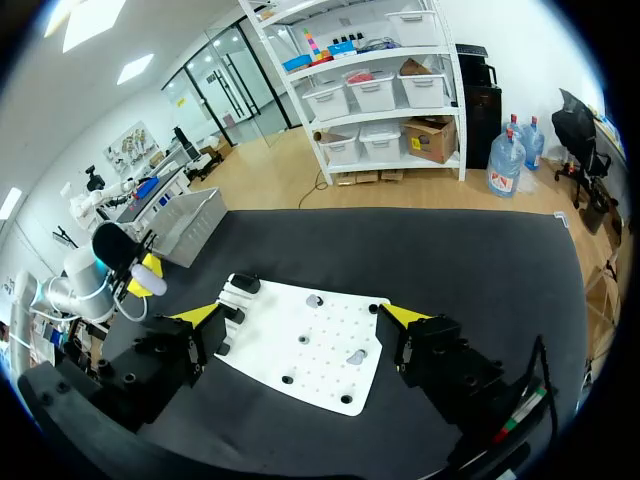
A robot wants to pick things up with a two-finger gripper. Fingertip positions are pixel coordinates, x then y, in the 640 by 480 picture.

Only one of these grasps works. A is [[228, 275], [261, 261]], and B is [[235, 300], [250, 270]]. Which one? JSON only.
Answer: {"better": "B", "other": "misses"}

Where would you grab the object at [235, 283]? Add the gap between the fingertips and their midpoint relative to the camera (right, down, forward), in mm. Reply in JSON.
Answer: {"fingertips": [[243, 298], [254, 275]], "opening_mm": 48, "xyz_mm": [-103, 94, 352]}

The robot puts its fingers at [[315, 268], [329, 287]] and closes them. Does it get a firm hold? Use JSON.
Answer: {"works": false, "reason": "misses"}

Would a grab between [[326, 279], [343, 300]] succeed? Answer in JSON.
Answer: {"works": false, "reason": "misses"}

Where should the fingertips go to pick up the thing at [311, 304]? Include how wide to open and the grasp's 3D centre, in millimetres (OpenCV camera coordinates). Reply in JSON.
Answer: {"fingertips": [[296, 308], [334, 294]], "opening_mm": 59, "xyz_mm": [10, 97, 287]}

